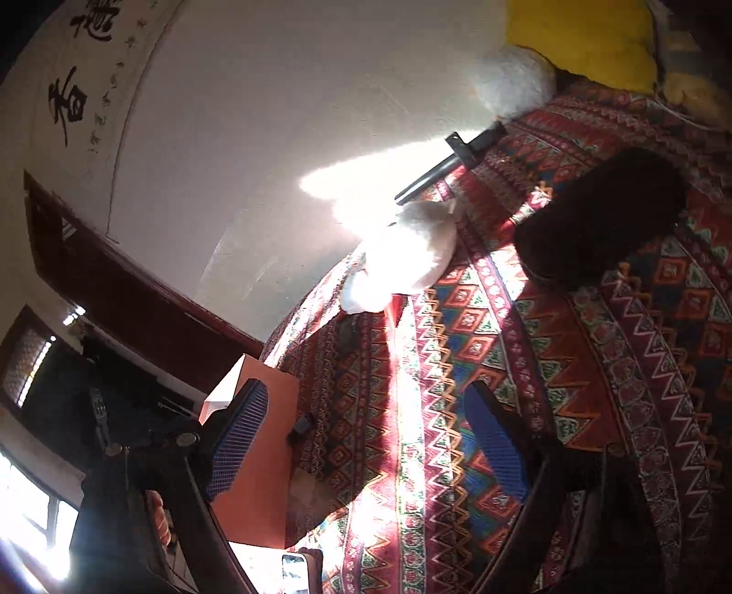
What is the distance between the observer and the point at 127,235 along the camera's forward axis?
0.753 meters

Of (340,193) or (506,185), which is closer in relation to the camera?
(506,185)

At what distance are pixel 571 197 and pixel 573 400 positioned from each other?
19.1cm

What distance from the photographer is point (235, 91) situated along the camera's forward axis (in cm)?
46.2

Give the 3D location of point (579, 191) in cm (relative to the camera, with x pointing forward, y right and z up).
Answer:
(20.1, 21.5, 11.1)

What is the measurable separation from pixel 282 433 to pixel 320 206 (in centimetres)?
52.9

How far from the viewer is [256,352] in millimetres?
1156

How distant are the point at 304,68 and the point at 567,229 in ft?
1.893

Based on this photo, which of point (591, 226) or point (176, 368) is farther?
point (176, 368)

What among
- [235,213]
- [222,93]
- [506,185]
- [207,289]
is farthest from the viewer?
[207,289]

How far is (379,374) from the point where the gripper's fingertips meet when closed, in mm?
233

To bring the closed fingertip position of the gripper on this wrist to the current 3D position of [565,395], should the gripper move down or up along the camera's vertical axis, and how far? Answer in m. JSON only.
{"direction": "down", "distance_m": 0.033}

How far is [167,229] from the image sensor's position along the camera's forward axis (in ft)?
2.421

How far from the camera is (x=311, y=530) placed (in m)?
0.270

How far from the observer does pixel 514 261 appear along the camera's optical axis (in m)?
0.272

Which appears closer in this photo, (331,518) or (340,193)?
(331,518)

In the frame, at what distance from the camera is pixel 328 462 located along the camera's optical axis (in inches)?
12.85

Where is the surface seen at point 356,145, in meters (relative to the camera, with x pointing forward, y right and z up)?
(0.560, -0.013, 0.351)

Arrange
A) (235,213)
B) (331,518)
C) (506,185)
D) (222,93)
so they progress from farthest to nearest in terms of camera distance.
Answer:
1. (235,213)
2. (222,93)
3. (506,185)
4. (331,518)

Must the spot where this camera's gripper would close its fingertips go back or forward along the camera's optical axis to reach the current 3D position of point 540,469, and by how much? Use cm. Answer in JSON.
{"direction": "back", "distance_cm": 6.9}

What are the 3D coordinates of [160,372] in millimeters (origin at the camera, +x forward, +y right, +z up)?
(1484, -1340, -461)

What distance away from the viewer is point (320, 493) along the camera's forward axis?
302mm

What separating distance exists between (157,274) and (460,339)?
1.091m

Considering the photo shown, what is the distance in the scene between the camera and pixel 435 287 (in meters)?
0.356

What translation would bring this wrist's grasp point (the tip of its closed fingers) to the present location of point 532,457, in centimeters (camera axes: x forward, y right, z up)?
(-6.4, 5.1, -1.1)

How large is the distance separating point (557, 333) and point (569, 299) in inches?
1.32
